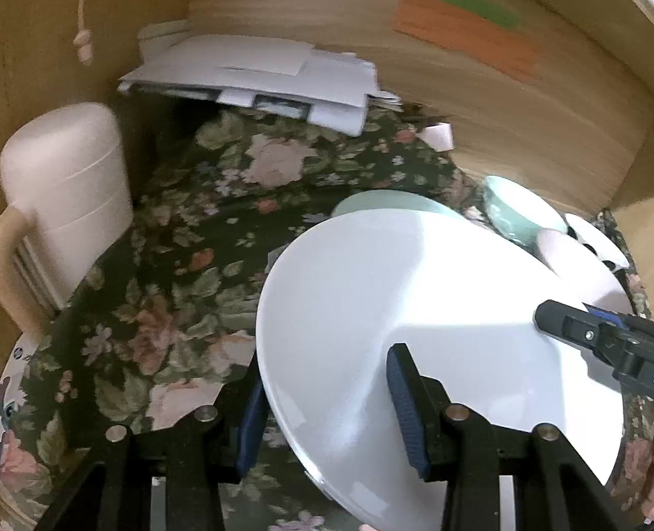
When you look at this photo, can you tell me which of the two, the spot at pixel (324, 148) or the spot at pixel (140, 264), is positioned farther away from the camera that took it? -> The spot at pixel (324, 148).
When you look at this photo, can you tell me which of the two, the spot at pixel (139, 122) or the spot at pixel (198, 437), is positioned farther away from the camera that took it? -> The spot at pixel (139, 122).
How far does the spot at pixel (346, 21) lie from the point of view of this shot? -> 29.4 cm.
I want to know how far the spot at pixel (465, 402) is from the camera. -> 12.0 cm.
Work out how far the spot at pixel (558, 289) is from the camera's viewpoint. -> 15.8 cm.
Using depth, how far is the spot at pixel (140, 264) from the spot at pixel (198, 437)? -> 16.4 cm.
